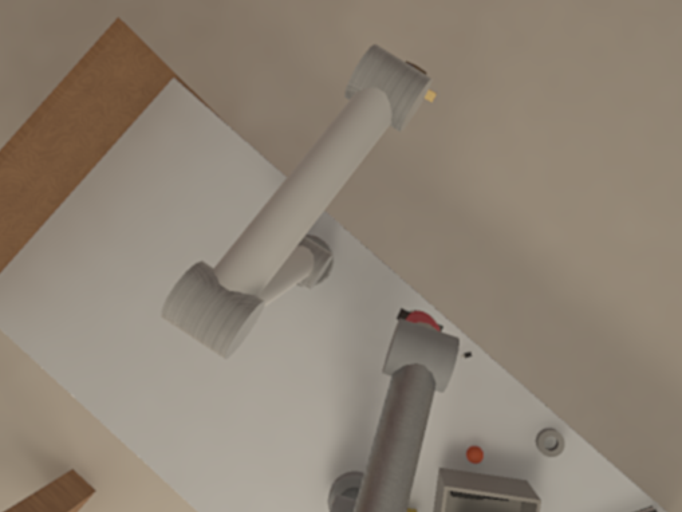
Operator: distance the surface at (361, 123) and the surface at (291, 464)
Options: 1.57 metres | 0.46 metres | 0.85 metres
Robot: 0.85 metres
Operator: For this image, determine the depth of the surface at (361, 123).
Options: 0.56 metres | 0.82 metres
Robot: 0.82 metres
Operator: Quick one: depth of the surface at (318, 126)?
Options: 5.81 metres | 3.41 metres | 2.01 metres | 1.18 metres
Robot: 2.01 metres
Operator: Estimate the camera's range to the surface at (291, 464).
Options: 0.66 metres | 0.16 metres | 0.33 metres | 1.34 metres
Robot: 1.34 metres
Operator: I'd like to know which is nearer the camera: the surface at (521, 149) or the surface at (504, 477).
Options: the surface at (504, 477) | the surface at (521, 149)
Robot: the surface at (504, 477)
